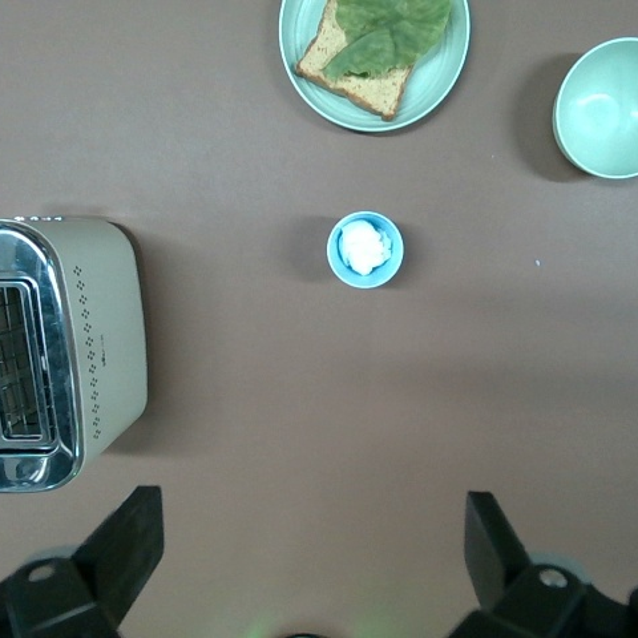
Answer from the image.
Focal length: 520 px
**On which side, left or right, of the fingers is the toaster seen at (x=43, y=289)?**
Hmm, left.

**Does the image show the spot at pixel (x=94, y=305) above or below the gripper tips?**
In the image, the spot at pixel (x=94, y=305) is above the gripper tips.

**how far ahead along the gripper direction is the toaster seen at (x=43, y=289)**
Looks like 27.6 cm.

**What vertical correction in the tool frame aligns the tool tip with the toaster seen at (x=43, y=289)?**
Move the gripper 6.8 cm up.

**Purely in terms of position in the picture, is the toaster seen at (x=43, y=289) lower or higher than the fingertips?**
In the picture, the toaster seen at (x=43, y=289) appears higher than the fingertips.

